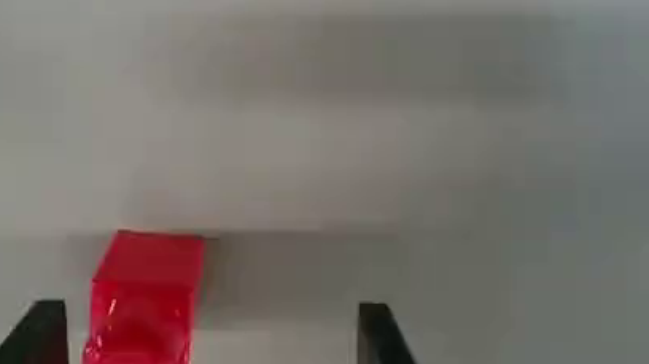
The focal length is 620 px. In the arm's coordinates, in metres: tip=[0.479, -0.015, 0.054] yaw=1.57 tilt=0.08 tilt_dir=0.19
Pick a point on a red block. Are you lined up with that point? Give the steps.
Red block: at (143, 336)
Where the gripper would land: (224, 233)
Error right in the picture ≈ -0.020 m
Error up in the picture ≈ -0.010 m
Picture right, in the arm's axes = (cos(yaw), sin(yaw)) = (cos(1.57), sin(1.57)) = (0.001, 1.000)
Picture up, in the arm's axes = (-sin(yaw), cos(yaw)) = (-1.000, 0.001)
Move = error right × picture right + error up × picture up = -0.020 × (0.001, 1.000) + (-0.010) × (-1.000, 0.001) = (0.010, -0.020) m
New position = tip + move = (0.479, -0.015) + (0.010, -0.020) = (0.489, -0.035) m
Length of the move = √(0.010² + (-0.020)²) = 0.022 m
Lined up (within 0.02 m)? 0.022 ≥ 0.02, so no
